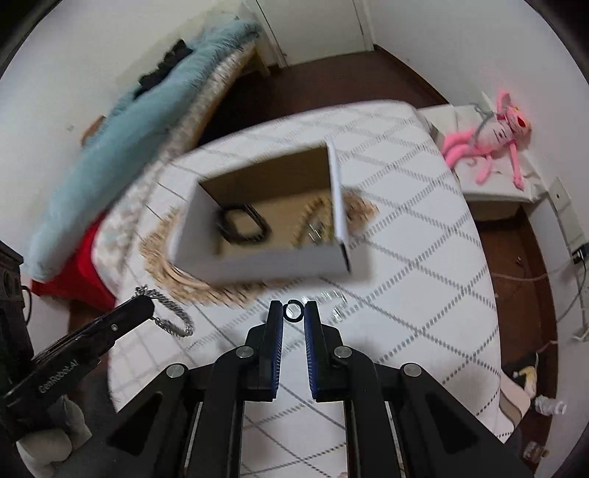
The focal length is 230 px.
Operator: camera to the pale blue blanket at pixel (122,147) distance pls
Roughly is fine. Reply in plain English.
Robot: Its depth is about 402 mm.
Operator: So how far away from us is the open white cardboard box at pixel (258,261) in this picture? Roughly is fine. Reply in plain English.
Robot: I'd say 196 mm.
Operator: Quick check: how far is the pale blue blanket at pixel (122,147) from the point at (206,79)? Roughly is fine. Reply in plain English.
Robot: Around 586 mm, point to point.
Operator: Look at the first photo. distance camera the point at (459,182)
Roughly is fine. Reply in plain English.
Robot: Roughly 454 mm.
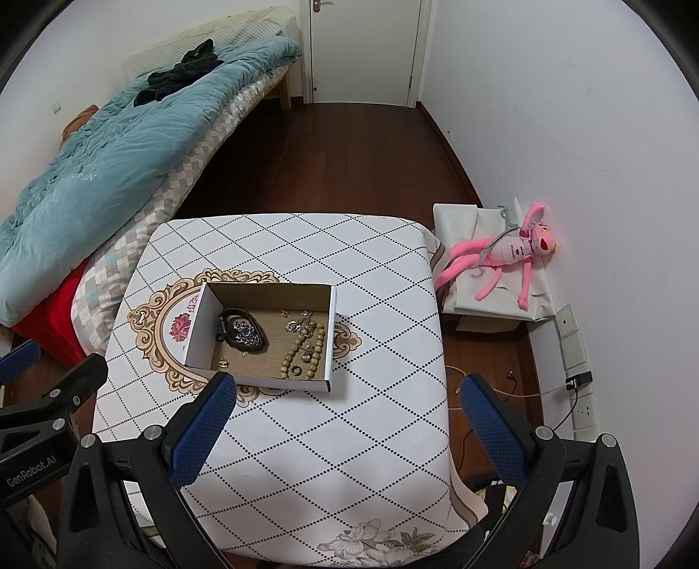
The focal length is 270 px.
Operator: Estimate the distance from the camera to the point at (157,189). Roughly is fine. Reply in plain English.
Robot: 511 mm from the camera.
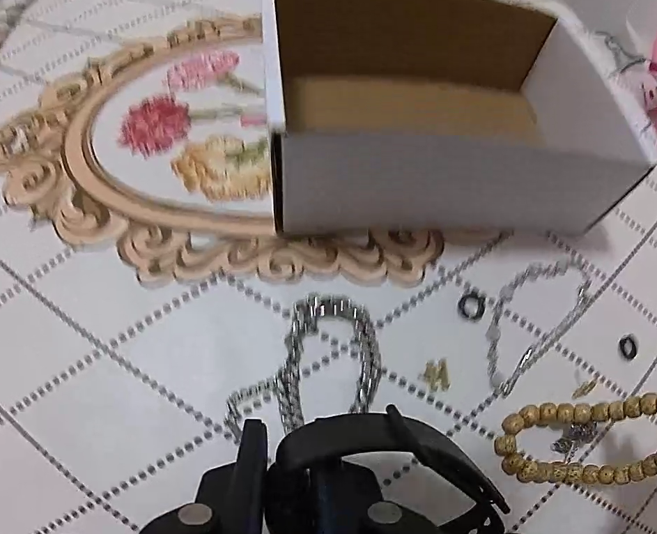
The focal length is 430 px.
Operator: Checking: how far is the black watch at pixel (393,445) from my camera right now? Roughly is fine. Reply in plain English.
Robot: It's about 102 mm away.
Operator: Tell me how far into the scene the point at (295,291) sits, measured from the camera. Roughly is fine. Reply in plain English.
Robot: Maybe 184 mm.
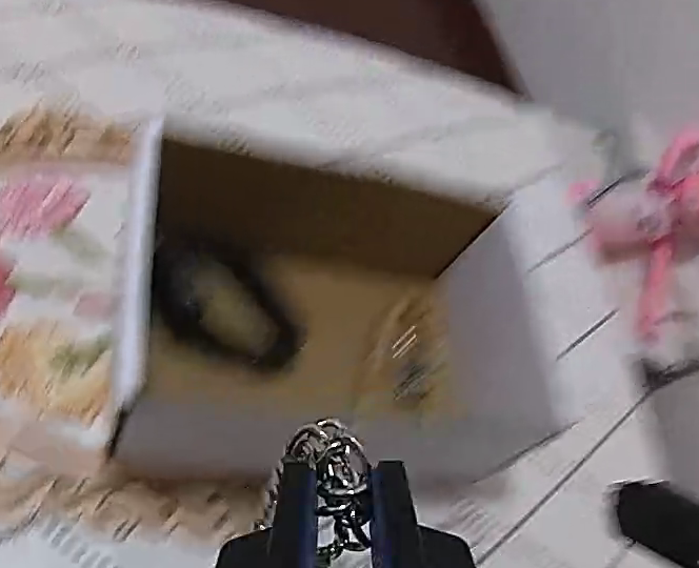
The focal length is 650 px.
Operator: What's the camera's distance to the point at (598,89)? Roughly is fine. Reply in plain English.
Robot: It's 1072 mm away.
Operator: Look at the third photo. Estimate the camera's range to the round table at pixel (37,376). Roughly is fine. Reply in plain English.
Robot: Looks like 155 mm.
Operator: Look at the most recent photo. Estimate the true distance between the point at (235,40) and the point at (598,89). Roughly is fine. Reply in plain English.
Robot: They're about 878 mm apart.
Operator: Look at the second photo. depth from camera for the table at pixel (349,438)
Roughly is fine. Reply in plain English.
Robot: I'd estimate 296 mm.
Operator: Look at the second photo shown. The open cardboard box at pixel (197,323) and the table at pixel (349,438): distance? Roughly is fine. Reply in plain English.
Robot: I get 234 mm.
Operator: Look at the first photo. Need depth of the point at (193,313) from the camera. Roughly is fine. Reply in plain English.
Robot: Roughly 256 mm.
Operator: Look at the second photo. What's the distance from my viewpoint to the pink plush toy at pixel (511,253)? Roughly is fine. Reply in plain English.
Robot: Around 676 mm.
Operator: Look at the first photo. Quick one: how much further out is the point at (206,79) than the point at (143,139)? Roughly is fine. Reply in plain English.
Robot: About 283 mm.
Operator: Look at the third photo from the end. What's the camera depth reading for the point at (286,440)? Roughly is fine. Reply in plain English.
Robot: Somewhere near 291 mm.
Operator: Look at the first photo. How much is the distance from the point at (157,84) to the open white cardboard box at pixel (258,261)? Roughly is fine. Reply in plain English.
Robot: Close to 1484 mm.
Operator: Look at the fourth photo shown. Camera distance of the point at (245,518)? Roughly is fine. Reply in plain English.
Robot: I'd estimate 239 mm.
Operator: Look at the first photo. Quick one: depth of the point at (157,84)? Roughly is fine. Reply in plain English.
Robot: Roughly 919 mm from the viewpoint.
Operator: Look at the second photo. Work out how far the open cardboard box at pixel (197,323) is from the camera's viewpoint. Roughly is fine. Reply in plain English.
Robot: I'd say 296 mm.
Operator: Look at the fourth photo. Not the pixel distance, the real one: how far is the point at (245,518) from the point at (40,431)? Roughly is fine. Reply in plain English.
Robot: I get 87 mm.
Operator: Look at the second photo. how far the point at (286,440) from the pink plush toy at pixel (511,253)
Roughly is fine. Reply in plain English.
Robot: Straight line: 738 mm.
